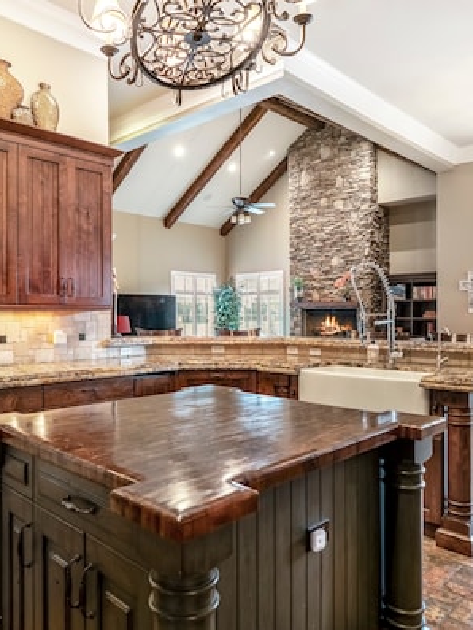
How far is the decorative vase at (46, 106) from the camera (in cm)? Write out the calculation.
Edge pixels: (41, 82), (52, 131)
True span ≈ 35.8 cm
Apparent span = √((52 - 41)² + (131 - 82)²) = 50 px
Focal length ≈ 500 px
Depth = focal length × true span / apparent span = 500 × 35.8 / 50 = 358.0 cm
